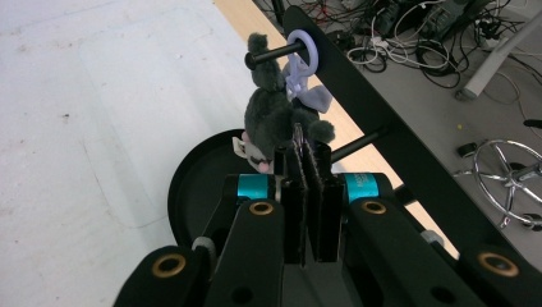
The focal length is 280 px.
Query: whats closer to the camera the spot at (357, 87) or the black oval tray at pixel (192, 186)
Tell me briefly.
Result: Going with the spot at (357, 87).
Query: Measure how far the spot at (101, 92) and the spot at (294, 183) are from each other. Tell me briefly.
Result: That's roughly 347 millimetres.
